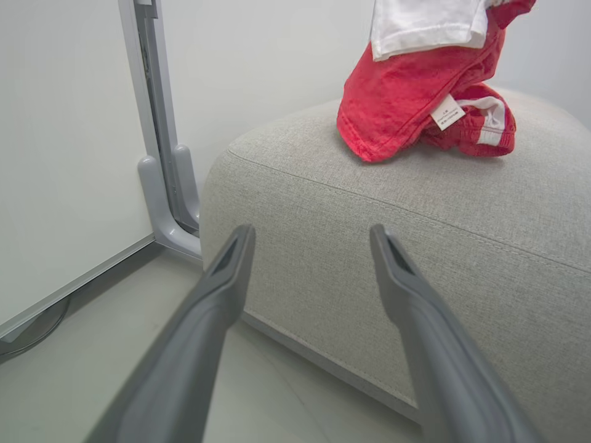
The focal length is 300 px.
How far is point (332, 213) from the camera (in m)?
0.31
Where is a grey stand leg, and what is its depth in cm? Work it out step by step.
Location: (172, 235)
Edge pixels: (138, 166), (184, 253)
Size in pixels = sqrt((184 - 138)^2 + (253 - 166)^2) = 98 px
Real size: about 19.4 cm
Depth = focal length * real size / size in pixels = 300 * 19.4 / 98 = 59.4 cm
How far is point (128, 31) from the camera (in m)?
0.47
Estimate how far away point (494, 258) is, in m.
0.25
